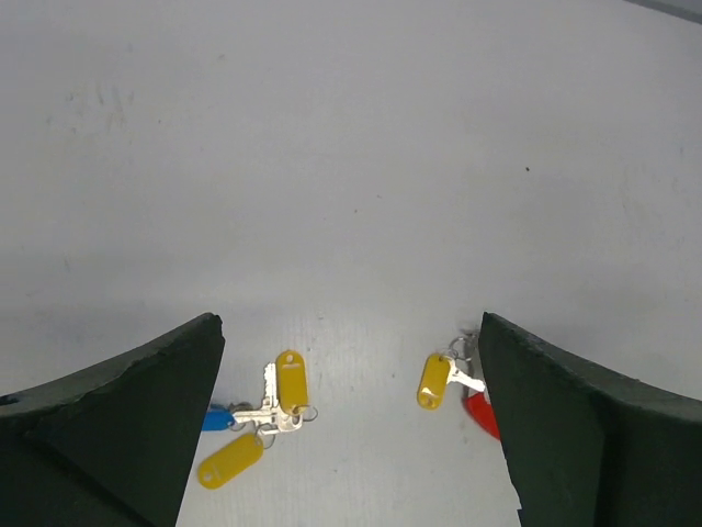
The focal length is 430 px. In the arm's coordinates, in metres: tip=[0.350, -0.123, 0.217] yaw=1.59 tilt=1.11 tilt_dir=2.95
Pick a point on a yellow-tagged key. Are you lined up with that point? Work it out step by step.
Yellow-tagged key: pixel (239, 455)
Spot straight below the gripper: (255, 337)
Error right in the image ≈ -0.009 m
Error up in the image ≈ -0.084 m
Image right, in the arm's axes = (cos(yaw), sin(yaw)) = (cos(1.59), sin(1.59)) = (-0.019, 1.000)
Image up, in the arm's axes = (-sin(yaw), cos(yaw)) = (-1.000, -0.019)
Move = error right * image right + error up * image up = -0.009 * (-0.019, 1.000) + (-0.084) * (-1.000, -0.019) = (0.084, -0.007) m
New position = tip + move = (0.350, -0.123) + (0.084, -0.007) = (0.434, -0.130) m
Distance to move = sqrt(0.084^2 + (-0.007)^2) = 0.084 m
Lined up (within 0.02 m)? 0.084 >= 0.02, so no
